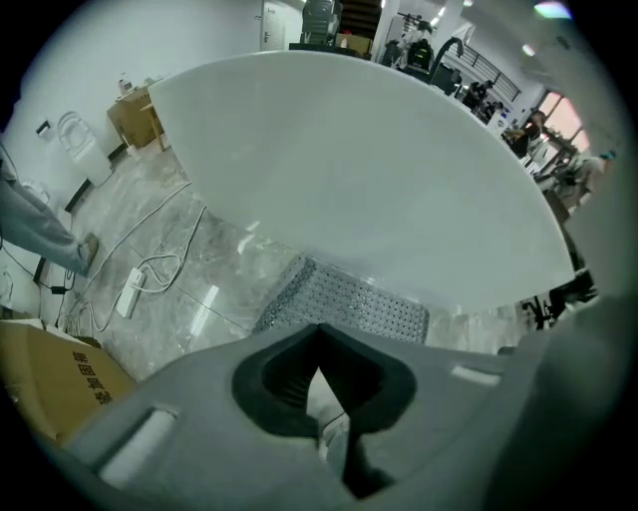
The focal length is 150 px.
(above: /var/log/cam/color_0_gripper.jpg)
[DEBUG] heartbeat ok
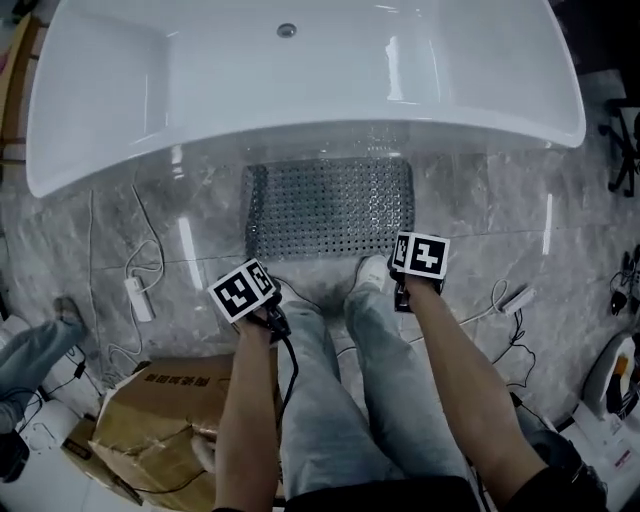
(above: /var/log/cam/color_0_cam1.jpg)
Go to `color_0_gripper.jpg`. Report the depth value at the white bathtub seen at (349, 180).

26.0 cm, roughly.

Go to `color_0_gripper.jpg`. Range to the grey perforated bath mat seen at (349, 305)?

Roughly 53.0 cm.

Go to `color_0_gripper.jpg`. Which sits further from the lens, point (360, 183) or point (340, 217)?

Point (340, 217) is the more distant one.

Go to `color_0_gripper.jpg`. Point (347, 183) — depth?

Close to 26.7 cm.

